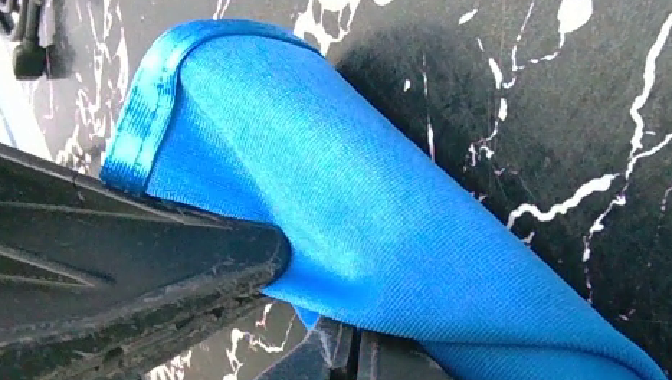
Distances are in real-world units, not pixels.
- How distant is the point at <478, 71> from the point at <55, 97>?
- 316 mm.
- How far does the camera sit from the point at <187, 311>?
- 121 mm.
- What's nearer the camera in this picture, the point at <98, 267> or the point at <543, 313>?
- The point at <543, 313>.
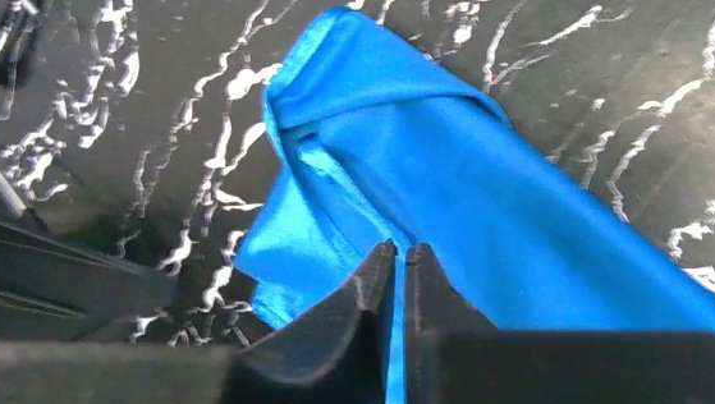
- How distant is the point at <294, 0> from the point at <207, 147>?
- 99 mm.
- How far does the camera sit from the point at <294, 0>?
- 294 mm.
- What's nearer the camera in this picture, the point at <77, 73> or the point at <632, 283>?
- The point at <632, 283>.
